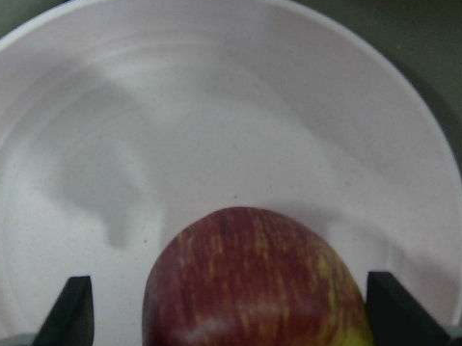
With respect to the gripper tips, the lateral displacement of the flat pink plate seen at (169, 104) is 2.0 cm to the left.
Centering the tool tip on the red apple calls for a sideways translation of 0.6 cm to the right.
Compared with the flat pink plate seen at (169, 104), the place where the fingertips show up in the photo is lower.
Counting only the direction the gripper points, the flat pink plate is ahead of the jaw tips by 1.3 cm.
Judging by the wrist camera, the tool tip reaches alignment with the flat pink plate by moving up.
